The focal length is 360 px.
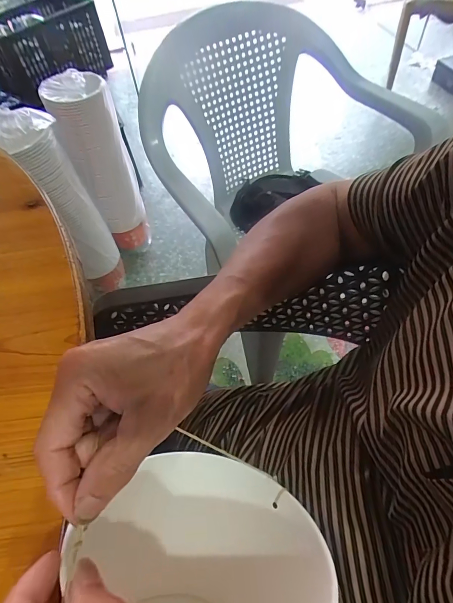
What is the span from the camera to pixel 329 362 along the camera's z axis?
1.094 metres

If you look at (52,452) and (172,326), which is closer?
(52,452)

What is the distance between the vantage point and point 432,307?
0.244 meters

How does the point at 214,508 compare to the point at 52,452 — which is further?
the point at 214,508

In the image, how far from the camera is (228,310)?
0.830ft

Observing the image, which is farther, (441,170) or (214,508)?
(214,508)

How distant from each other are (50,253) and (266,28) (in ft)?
2.391

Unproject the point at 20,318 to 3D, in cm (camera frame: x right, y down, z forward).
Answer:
(-19.2, 1.6, 33.2)

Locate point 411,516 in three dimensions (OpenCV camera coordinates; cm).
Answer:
(11.1, 12.9, 21.3)

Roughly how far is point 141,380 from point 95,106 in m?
0.886

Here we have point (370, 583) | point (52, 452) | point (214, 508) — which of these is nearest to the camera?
point (52, 452)

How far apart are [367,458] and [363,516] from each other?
0.122 ft

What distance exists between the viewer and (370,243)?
14.13 inches

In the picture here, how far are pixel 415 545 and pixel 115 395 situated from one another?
198 millimetres

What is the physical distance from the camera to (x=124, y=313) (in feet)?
1.510

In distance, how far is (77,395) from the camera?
190 millimetres

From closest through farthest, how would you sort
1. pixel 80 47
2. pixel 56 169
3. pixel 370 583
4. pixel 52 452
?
pixel 52 452 → pixel 370 583 → pixel 56 169 → pixel 80 47

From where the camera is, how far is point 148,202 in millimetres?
1499

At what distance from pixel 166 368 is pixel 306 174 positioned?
2.887 feet

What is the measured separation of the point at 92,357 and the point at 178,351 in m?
0.048

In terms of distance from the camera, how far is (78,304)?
0.336 metres

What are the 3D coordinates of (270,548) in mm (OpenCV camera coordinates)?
(34, 194, 280)

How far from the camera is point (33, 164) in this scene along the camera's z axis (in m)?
0.805
